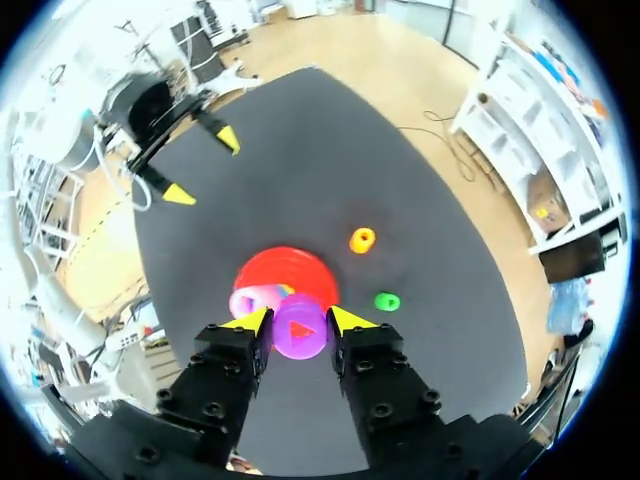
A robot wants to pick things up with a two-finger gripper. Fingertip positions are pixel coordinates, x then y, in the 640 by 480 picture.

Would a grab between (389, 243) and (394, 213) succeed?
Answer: No

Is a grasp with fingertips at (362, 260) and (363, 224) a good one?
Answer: Yes

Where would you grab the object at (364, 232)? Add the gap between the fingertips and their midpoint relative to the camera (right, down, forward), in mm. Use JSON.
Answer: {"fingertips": [[347, 234], [374, 250]], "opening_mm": 51, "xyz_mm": [84, 14, 328]}

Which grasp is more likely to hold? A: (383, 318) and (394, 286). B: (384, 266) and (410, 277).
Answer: A

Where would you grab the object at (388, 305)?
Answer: [[381, 315], [389, 287]]

